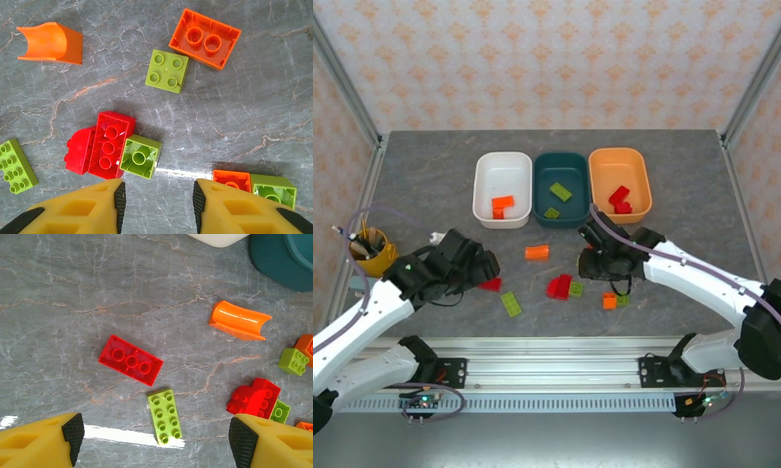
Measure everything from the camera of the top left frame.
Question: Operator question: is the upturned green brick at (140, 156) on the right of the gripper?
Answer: No.

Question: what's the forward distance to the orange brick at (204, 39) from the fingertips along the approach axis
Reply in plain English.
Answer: About 3.9 in.

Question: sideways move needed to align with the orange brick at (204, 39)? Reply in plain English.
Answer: I'd say 1.5 in to the right.

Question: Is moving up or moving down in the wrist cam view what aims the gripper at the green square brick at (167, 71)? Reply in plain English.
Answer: Camera frame says up.

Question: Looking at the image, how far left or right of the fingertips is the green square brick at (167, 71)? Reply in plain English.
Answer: About 0.3 in to the right, I think.

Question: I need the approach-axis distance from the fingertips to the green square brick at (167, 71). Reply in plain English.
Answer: Roughly 3.7 in ahead of the tips.

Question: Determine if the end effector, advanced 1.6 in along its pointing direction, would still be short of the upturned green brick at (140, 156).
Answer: Yes.

